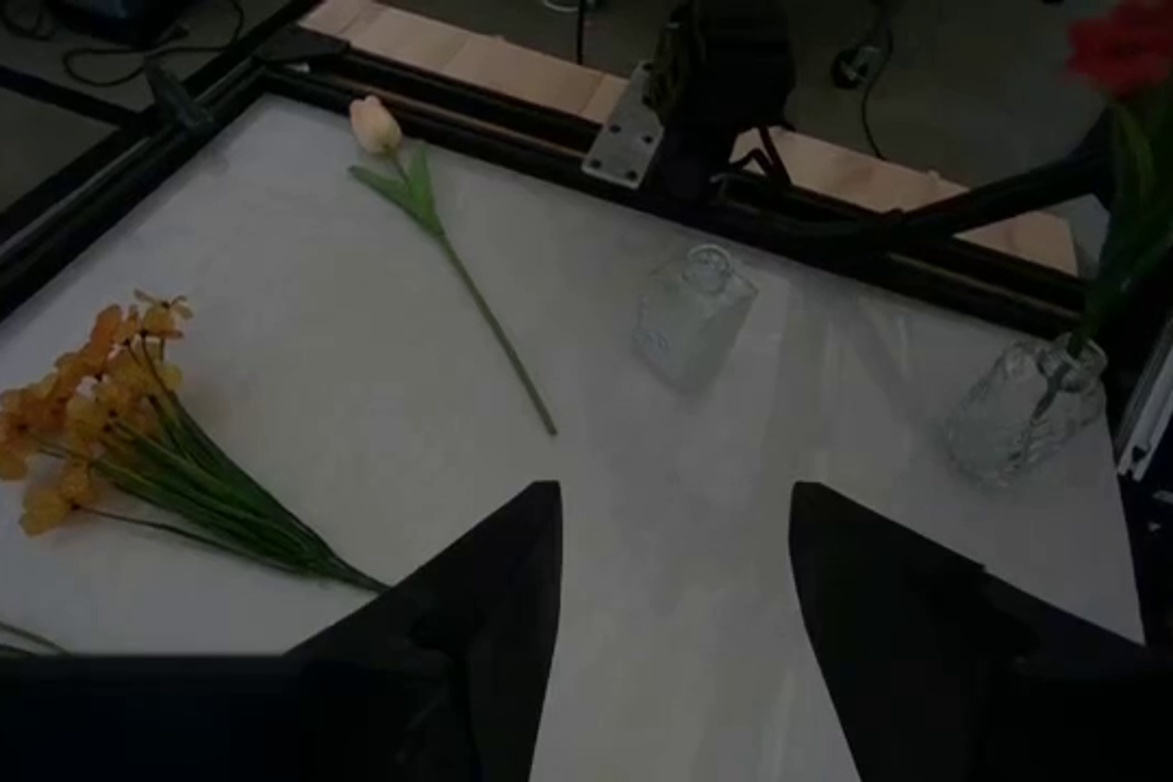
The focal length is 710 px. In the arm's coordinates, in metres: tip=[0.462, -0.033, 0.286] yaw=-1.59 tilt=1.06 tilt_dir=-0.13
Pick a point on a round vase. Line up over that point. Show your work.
Round vase: at (1026, 402)
Where the gripper would land: below the picture
Offset right in the picture ≈ 0.278 m
Offset up in the picture ≈ 0.218 m
Picture right, in the arm's axes = (cos(yaw), sin(yaw)) = (cos(-1.59), sin(-1.59)) = (-0.019, -1.000)
Picture up, in the arm's axes = (-sin(yaw), cos(yaw)) = (1.000, -0.019)
Move = offset right * picture right + offset up * picture up = 0.278 * (-0.019, -1.000) + 0.218 * (1.000, -0.019) = (0.213, -0.282) m
Target = tip + move = (0.462, -0.033) + (0.213, -0.282) = (0.675, -0.315) m
Length of the move = sqrt(0.213^2 + (-0.282)^2) = 0.353 m
Already lined up (within 0.02 m)? 0.353 >= 0.02, so no
